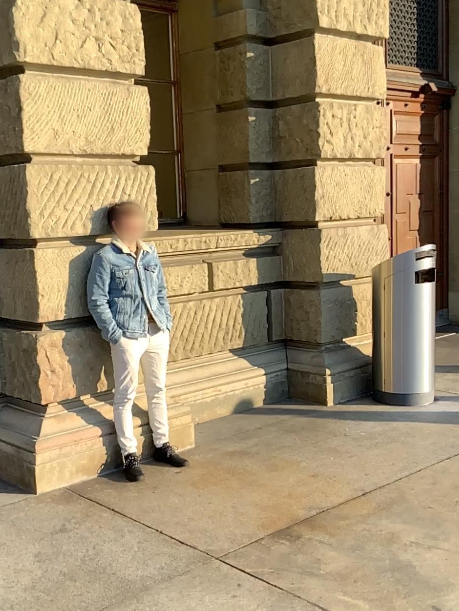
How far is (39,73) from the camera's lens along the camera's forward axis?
4.71 meters

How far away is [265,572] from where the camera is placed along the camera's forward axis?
3607 millimetres

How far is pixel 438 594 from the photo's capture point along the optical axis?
3.35 meters

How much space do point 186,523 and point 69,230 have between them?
6.24ft

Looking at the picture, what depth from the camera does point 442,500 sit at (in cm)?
440

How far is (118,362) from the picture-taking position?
4.93 meters

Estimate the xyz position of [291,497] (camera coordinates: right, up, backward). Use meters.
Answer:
(0.35, -1.09, -4.55)

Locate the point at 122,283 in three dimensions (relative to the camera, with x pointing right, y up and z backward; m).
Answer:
(-0.66, 0.14, -4.89)

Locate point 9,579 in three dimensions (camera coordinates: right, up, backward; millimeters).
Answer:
(-989, -1236, -3575)

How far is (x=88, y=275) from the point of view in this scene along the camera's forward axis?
16.1 feet

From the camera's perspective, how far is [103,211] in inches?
192

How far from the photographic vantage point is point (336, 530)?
4062mm

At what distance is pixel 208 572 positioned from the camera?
143 inches
